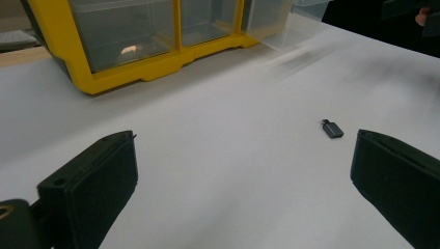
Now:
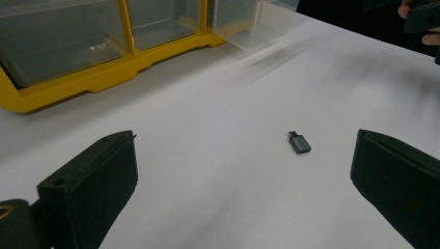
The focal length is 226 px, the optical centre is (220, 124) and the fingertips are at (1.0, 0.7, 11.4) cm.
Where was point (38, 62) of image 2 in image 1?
[106, 52]
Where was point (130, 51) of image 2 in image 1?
[177, 47]
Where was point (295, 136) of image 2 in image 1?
[328, 123]
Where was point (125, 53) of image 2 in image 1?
[172, 48]
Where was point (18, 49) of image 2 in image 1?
[95, 39]
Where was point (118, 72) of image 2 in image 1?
[166, 64]
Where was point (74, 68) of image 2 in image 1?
[130, 60]
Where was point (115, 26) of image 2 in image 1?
[164, 25]
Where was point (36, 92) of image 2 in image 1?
[103, 77]
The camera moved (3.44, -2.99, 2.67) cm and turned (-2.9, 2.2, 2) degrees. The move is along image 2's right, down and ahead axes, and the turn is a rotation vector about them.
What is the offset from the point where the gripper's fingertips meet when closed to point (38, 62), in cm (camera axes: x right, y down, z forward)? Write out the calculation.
Match in image 1: (106, 52)
Lens distortion: small
Without the rotation = (106, 52) rotated by (2.9, -2.2, -2) degrees = (90, 42)
Disparity in x = 90 − 38 = 52 px
Pixels from centre = 90 − 220 = -130 px
Depth = (focal length × move right − pixels from centre × move ahead) / disparity = (226 × 3.44 − (-130) × 2.67) / 52 = (777.44 − (-347.1)) / 52 = 1124.54 / 52 = 21.6 cm
Right of the camera ≈ -17.6 cm
Down from the camera ≈ -6.0 cm
Offset = (right, down, depth) − fingertips = (-17.6, -6.0, 21.6) − (1.0, 0.7, 11.4) = (-18.6, -6.7, 10.2) cm
If I closed now, would that point be between the fingertips? no
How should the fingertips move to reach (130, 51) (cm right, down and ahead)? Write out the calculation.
Match in image 1: (177, 47)
Lens distortion: small
Without the rotation = (177, 47) rotated by (2.9, -2.2, -2) degrees = (164, 35)
Disparity in x = 164 − 130 = 34 px
Pixels from centre = 164 − 220 = -56 px
Depth = (focal length × move right − pixels from centre × move ahead) / disparity = (226 × 3.44 − (-56) × 2.67) / 34 = (777.44 − (-149.52)) / 34 = 926.96 / 34 = 27.3 cm
Right of the camera ≈ -11.0 cm
Down from the camera ≈ -8.9 cm
Offset = (right, down, depth) − fingertips = (-11.0, -8.9, 27.3) − (1.0, 0.7, 11.4) = (-12.0, -9.6, 15.9) cm
If I closed now, would that point be between the fingertips? no
